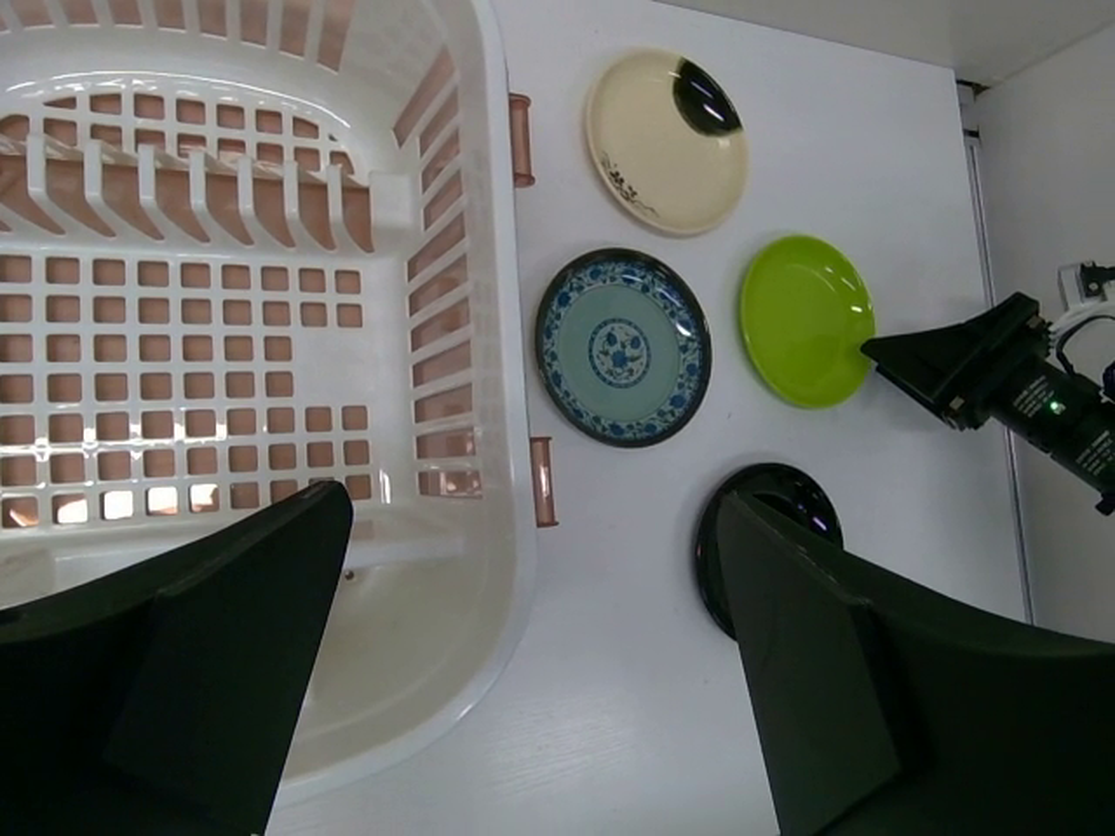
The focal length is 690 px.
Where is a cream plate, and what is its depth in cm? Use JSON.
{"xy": [668, 147], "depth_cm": 55.9}
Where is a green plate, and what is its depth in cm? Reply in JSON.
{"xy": [807, 314], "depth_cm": 60.2}
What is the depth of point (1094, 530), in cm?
68.7
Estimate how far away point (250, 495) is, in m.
0.402
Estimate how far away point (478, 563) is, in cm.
33.4
